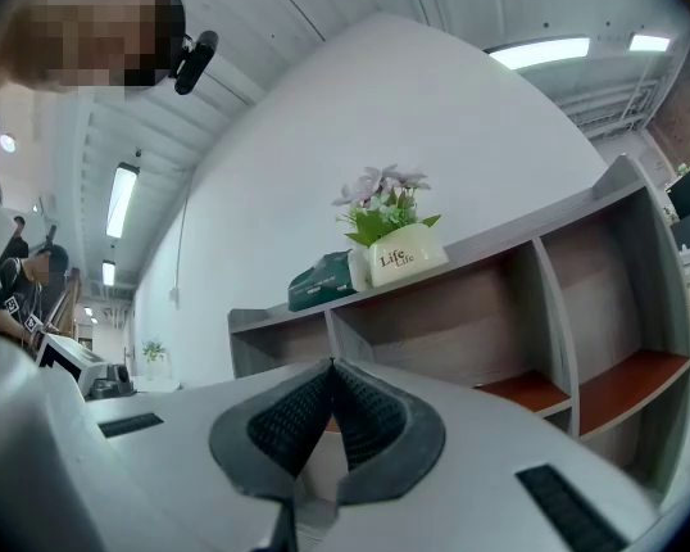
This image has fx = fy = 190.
How much farther from the camera is the pack at (321,281) than the surface at (371,184)?
Just about 7.9 cm.

how far away is the surface at (194,286) from the camera in this shot
I'd estimate 91.0 cm.

At what distance from the camera does the surface at (322,186) appear?
52.5 cm.

What's the 3D distance the surface at (371,184) to the surface at (331,387)?
Approximately 26.6 cm.

For this photo, is the surface at (230,371) or the surface at (331,387) closer to the camera?
The surface at (331,387) is closest.

Distance of the surface at (484,113) from the lens?
That's 31.8 cm.

